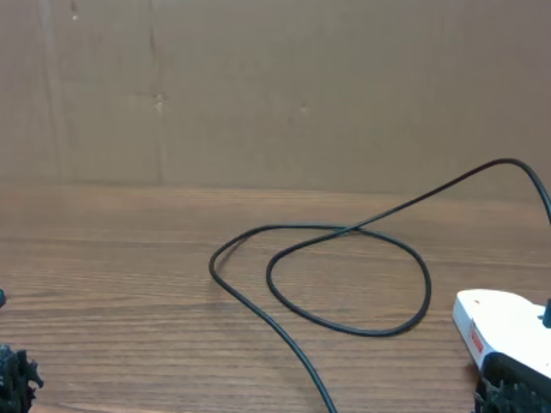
pixel column 536, row 137 distance to camera ... 23.2 in
pixel column 238, row 105 camera range ... 23.2 in
pixel column 81, row 358 z distance from camera ... 13.4 in
nearer of pixel column 55, row 412 and pixel column 454, row 262 ... pixel column 55, row 412
pixel column 340, row 410 camera range ... 12.0 in
